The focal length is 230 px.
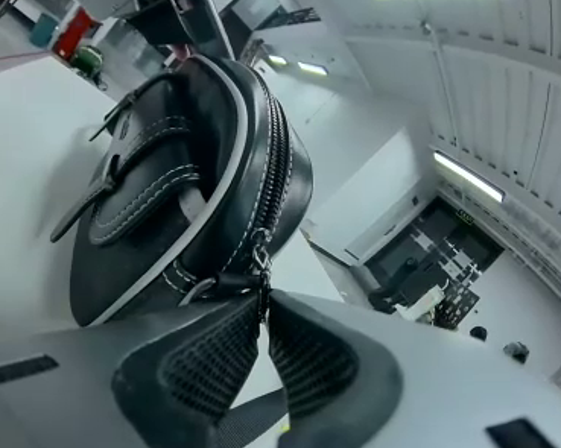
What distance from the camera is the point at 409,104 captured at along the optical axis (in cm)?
310.5

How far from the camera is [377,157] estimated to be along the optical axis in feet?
10.865

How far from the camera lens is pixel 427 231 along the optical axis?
4560 millimetres

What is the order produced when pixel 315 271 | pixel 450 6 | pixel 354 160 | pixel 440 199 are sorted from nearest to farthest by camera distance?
pixel 315 271
pixel 450 6
pixel 354 160
pixel 440 199

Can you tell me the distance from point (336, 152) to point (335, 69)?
2116 millimetres

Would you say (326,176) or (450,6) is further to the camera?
(326,176)

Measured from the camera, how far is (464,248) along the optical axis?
397.1 cm

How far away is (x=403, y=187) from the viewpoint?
4049mm

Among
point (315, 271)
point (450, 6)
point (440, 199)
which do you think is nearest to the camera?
point (315, 271)

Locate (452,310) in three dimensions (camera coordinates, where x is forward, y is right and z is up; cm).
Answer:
(129.3, 108.6, -59.5)

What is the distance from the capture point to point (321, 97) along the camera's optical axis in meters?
4.292

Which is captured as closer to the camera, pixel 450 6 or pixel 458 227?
pixel 450 6

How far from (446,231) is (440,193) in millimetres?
820

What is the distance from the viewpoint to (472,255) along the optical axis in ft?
12.560

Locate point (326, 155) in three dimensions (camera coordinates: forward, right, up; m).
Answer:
(3.755, 0.790, 1.145)

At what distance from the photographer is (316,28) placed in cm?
310.6

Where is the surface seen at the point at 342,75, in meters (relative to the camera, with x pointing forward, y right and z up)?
(4.083, 1.363, 3.061)

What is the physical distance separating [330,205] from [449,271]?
2.828 metres

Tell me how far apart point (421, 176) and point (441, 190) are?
0.695 m

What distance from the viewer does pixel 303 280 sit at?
571 mm

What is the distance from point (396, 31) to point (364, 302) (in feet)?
13.267

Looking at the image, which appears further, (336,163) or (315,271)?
(336,163)

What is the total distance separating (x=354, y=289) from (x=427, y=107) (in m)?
3.295
